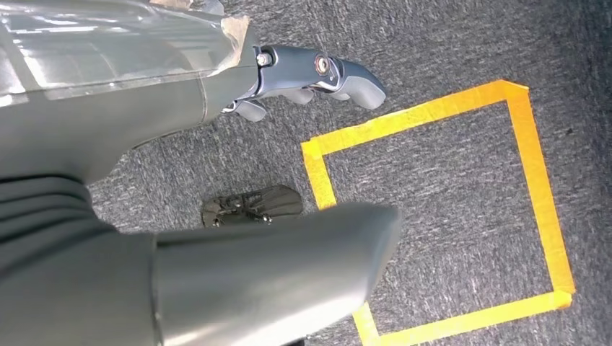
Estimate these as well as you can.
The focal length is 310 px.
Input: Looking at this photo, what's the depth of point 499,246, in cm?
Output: 63.0 cm
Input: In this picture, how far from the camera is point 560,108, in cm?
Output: 58.9 cm
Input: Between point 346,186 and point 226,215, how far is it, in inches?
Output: 10.1 in
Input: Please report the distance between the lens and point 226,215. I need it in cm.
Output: 64.6 cm
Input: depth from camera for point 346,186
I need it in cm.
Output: 61.9 cm
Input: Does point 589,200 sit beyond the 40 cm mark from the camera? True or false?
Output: true
